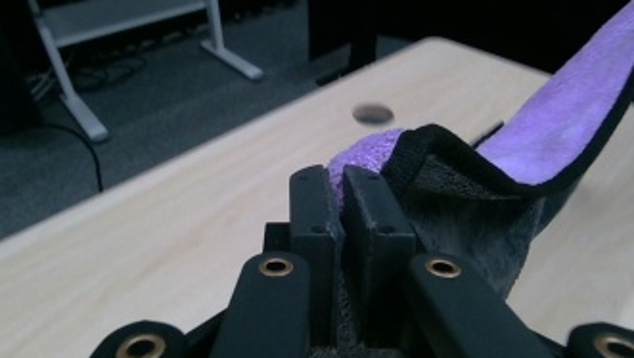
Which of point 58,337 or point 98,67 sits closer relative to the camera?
point 58,337

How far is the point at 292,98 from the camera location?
1.863 m

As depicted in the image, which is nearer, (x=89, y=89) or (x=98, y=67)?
(x=89, y=89)

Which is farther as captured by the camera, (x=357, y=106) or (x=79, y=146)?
(x=79, y=146)

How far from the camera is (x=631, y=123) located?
49.7 cm

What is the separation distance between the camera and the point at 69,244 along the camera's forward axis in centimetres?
34.5

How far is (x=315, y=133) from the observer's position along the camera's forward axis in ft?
1.551

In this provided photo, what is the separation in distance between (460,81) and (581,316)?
34.6 centimetres

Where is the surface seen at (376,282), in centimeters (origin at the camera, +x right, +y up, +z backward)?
(1.1, -1.9, -7.9)

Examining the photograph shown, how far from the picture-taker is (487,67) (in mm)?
598

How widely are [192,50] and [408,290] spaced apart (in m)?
2.403

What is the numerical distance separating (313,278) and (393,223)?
0.062 feet

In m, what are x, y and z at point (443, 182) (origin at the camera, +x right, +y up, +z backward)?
(0.041, -0.001, -0.136)

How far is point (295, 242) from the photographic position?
0.260ft

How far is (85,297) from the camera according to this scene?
0.307 metres

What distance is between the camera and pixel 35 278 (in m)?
0.318

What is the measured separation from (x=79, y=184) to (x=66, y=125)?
1.425ft

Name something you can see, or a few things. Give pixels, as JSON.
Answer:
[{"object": "cloth", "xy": [562, 115]}]
